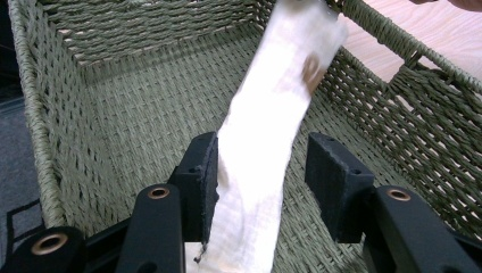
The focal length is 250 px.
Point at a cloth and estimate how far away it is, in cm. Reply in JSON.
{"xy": [305, 34], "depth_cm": 23.6}
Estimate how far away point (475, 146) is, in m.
0.185
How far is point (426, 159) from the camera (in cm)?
22.2
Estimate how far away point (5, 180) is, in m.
1.043
